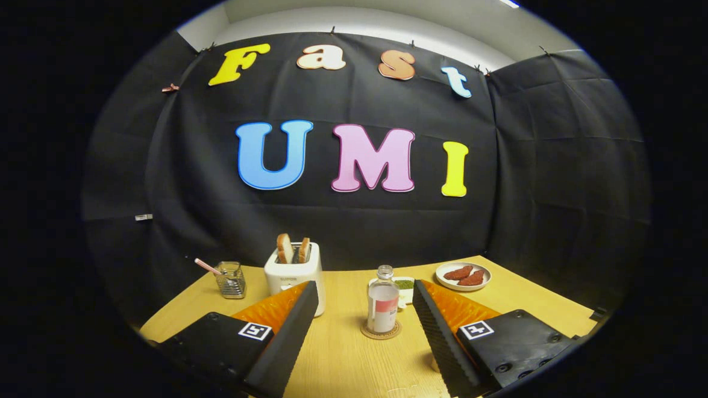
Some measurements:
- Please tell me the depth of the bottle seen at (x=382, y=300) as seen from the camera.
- roughly 297 mm
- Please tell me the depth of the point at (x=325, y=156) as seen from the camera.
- roughly 715 mm
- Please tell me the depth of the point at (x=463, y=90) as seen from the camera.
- roughly 877 mm
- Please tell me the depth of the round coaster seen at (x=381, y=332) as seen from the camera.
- roughly 303 mm
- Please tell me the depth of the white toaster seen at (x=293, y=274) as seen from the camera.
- roughly 361 mm
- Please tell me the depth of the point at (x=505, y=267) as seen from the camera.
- roughly 831 mm
